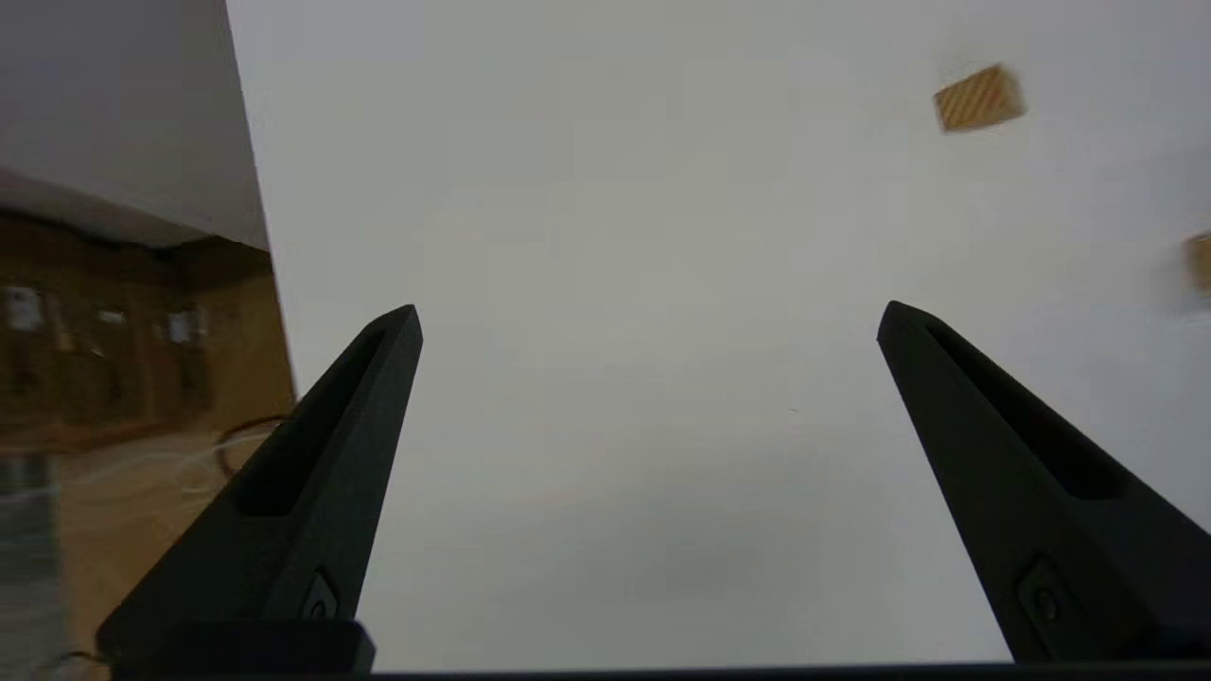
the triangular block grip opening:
30 mm.
